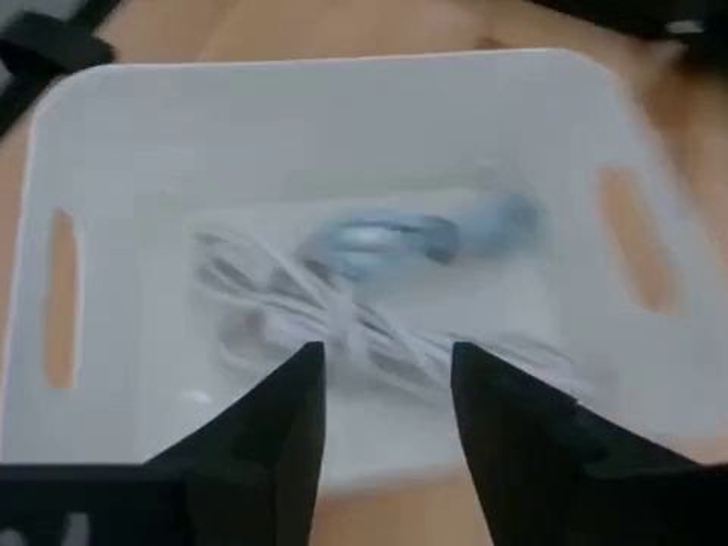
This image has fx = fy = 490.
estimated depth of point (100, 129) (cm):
16
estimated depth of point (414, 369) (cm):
20
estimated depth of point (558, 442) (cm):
6
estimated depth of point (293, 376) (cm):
8
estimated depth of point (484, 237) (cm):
23
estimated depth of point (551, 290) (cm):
22
